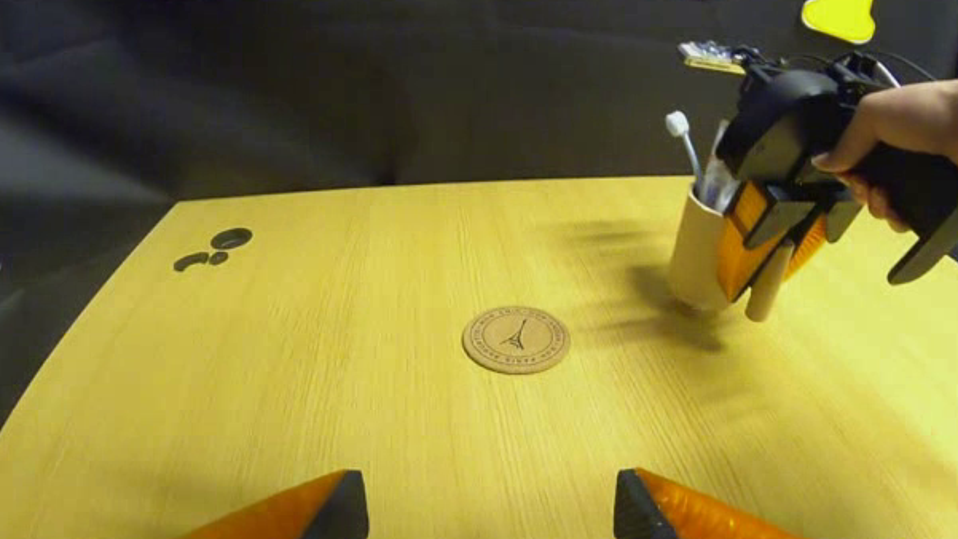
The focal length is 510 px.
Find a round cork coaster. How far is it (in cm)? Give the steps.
Pixel: (515, 337)
Edges: (463, 340), (568, 340)
Size in the image = 568 - 463 = 105 px
True size ~ 8.9 cm
Distance from the camera = focal length * true size / size in the image = 510 * 8.9 / 105 = 43.2 cm
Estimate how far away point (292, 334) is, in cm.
41.4
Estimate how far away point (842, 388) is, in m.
0.358
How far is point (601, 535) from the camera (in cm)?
26.0
